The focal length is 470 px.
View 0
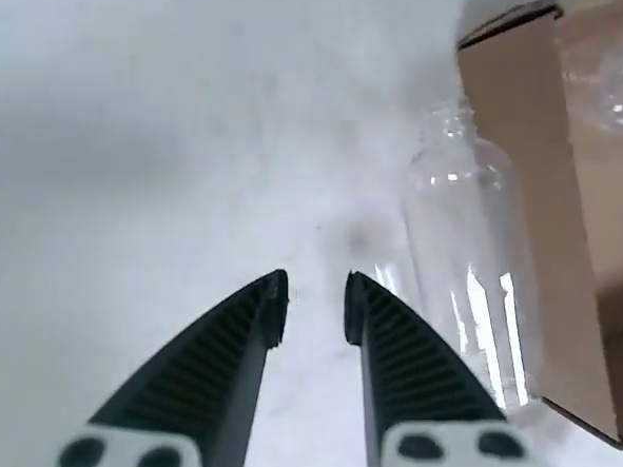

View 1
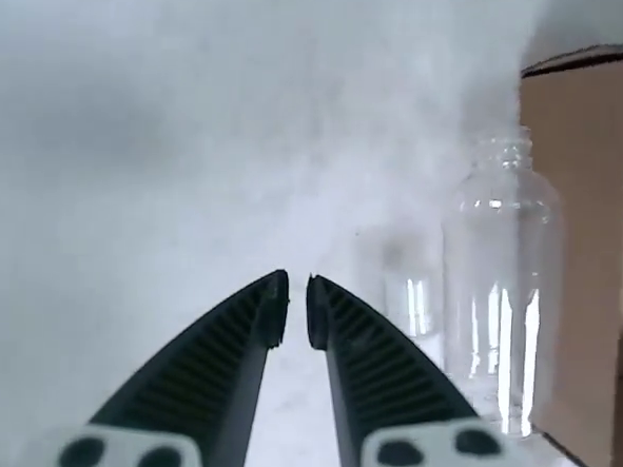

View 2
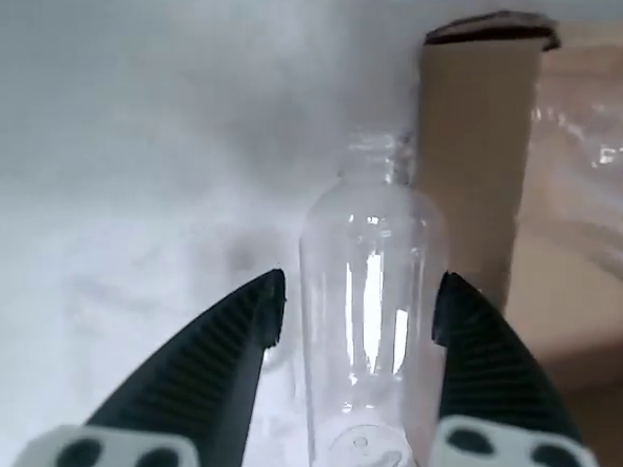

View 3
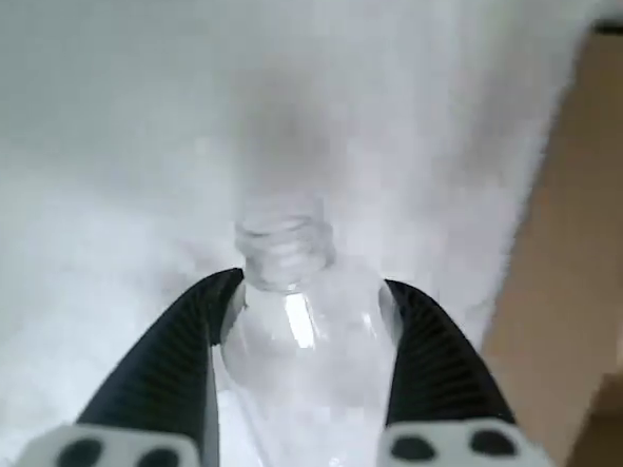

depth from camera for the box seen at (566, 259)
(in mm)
Roughly 147 millimeters
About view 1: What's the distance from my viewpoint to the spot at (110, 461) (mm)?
Roughly 72 millimeters
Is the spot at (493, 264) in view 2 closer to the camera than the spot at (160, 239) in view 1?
Yep
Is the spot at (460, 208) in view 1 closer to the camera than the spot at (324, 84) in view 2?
Nope
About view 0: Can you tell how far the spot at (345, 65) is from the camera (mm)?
Roughly 185 millimeters
